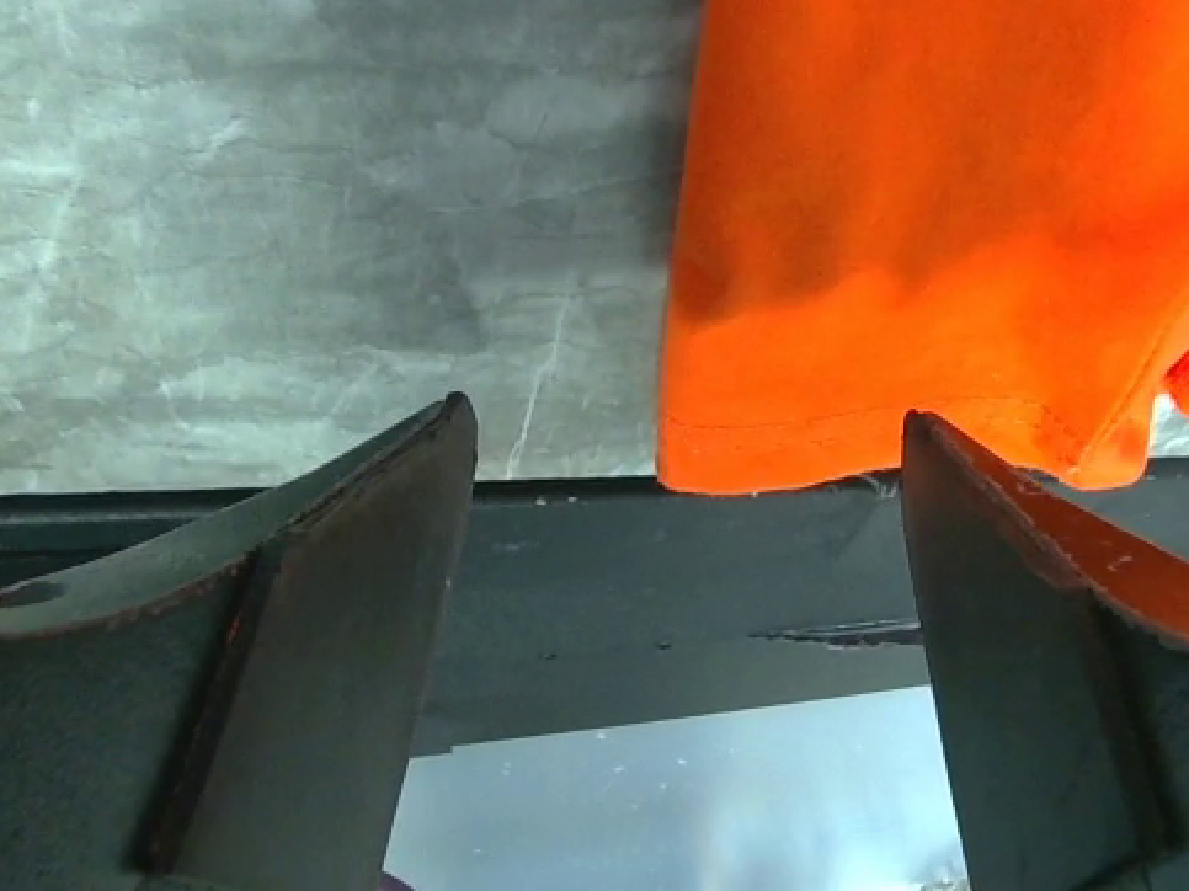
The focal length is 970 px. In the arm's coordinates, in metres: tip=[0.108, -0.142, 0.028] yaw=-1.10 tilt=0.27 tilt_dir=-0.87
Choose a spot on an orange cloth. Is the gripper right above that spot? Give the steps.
Orange cloth: pixel (1106, 89)
Where the gripper would land: (664, 354)
Gap right in the image ≈ 0.068 m
Gap up in the image ≈ 0.042 m
Image right, in the arm's axes = (cos(yaw), sin(yaw)) = (cos(-1.10), sin(-1.10)) = (0.454, -0.891)
Image up, in the arm's axes = (-sin(yaw), cos(yaw)) = (0.891, 0.454)
Move = gap right × image right + gap up × image up = 0.068 × (0.454, -0.891) + 0.042 × (0.891, 0.454) = (0.068, -0.042) m
Target = tip + move = (0.108, -0.142) + (0.068, -0.042) = (0.176, -0.184) m
Length of the move = √(0.068² + (-0.042)²) = 0.080 m
Lined up (within 0.02 m)? 0.080 ≥ 0.02, so no
